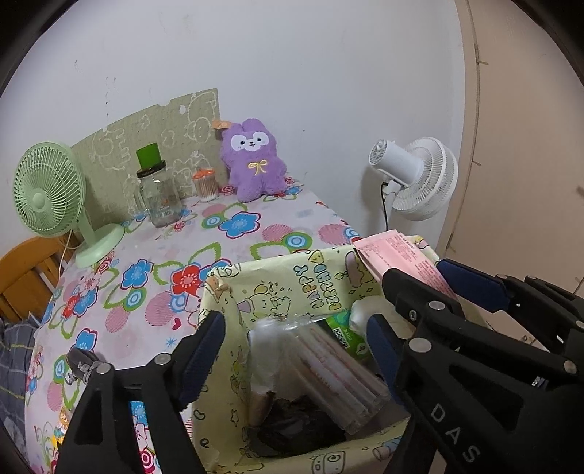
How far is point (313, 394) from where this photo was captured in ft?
0.451

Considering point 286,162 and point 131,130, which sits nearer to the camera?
point 131,130

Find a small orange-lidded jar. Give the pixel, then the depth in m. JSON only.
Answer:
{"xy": [204, 184], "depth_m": 0.494}

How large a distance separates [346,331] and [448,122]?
108.3 cm

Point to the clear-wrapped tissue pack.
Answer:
(317, 368)

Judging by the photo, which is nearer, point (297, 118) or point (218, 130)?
point (218, 130)

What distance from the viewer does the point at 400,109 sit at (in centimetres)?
62.7

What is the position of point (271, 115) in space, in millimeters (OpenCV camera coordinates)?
(-64, -380, 523)

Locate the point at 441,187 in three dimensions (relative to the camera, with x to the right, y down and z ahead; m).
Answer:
(0.400, -0.184, 0.495)

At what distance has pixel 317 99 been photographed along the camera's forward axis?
0.534 metres

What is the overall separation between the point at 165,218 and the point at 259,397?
43.6 centimetres

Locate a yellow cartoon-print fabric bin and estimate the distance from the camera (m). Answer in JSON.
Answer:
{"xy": [292, 280], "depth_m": 0.186}

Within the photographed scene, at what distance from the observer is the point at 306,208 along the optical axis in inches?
17.49

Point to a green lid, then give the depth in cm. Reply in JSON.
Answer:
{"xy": [149, 156], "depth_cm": 36.3}

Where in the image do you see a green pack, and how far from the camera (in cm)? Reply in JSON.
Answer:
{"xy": [342, 332], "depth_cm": 18.9}

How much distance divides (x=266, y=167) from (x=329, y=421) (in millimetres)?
477

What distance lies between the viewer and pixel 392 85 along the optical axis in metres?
0.558

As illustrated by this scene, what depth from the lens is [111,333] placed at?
0.762ft

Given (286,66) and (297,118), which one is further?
(297,118)

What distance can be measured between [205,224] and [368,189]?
615 millimetres

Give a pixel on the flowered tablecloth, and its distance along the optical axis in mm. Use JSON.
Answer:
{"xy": [153, 262], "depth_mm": 351}

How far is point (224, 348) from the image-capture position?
151 millimetres

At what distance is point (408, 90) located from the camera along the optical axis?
1.915ft
